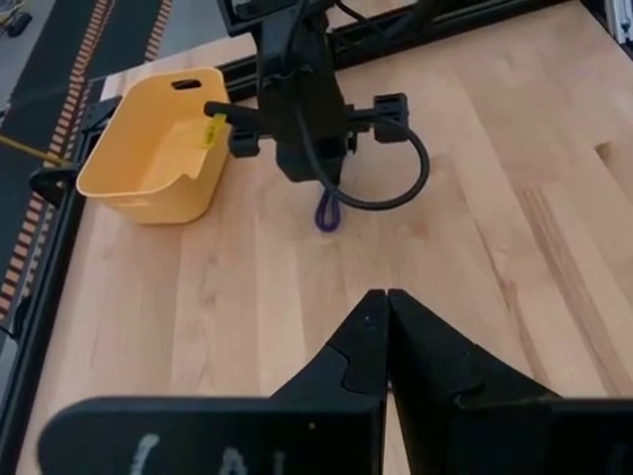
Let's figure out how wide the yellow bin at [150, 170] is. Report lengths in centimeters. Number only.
16.0
